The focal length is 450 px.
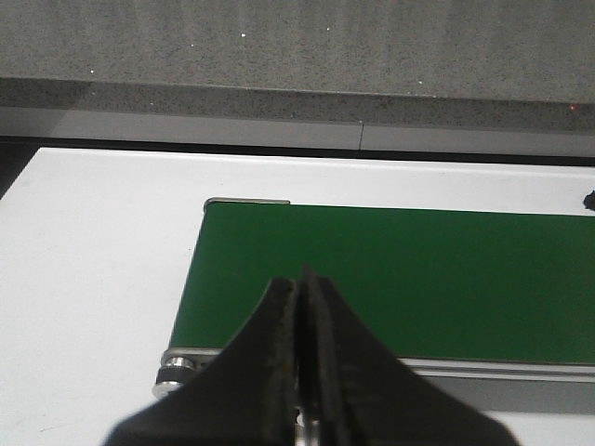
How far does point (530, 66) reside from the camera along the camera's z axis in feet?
1.934

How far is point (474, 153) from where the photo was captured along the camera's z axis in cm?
59.4

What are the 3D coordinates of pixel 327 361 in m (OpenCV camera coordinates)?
(0.005, 0.028, 0.080)

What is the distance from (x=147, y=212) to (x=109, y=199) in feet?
0.168

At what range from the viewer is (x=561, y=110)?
1.772 feet

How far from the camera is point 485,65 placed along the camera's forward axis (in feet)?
1.932

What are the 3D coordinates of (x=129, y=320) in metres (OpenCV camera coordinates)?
(-0.148, 0.103, 0.401)

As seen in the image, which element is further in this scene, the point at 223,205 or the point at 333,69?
the point at 333,69

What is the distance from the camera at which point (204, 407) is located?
0.062 metres

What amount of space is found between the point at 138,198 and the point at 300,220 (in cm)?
21.8

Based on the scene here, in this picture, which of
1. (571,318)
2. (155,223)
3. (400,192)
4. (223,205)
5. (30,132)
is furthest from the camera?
(30,132)

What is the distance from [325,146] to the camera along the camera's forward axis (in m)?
0.590

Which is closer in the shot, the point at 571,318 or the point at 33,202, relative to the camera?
the point at 571,318

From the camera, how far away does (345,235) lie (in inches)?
15.52

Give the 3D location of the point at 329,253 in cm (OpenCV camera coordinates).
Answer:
(2.6, 4.2, 37.8)

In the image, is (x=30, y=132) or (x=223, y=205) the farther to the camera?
(x=30, y=132)

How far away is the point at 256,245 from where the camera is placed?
382 millimetres

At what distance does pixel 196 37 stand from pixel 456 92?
35.2 centimetres

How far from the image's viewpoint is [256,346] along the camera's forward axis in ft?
0.273

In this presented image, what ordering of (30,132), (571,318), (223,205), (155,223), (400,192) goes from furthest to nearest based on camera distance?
(30,132), (400,192), (155,223), (223,205), (571,318)

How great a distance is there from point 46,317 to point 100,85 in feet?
0.885

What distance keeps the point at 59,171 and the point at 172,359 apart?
352mm

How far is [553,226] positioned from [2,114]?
2.053 feet
